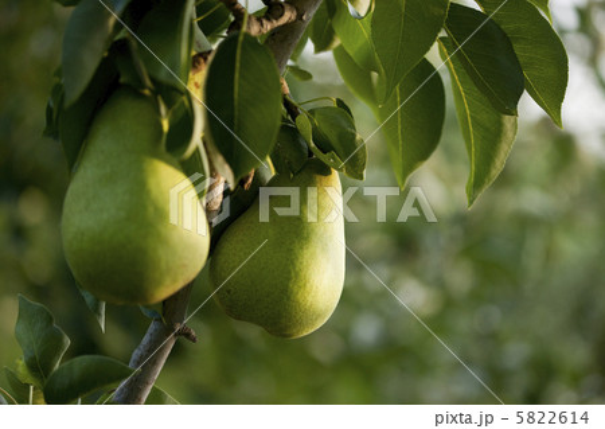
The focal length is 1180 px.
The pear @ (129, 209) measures 6 cm across.
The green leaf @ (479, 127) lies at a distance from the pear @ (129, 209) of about 24 cm.
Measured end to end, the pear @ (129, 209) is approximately 9 cm.
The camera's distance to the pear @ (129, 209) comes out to 50 cm.
